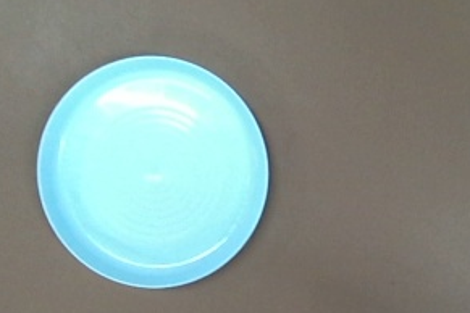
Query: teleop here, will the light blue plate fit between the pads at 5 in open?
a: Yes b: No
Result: b
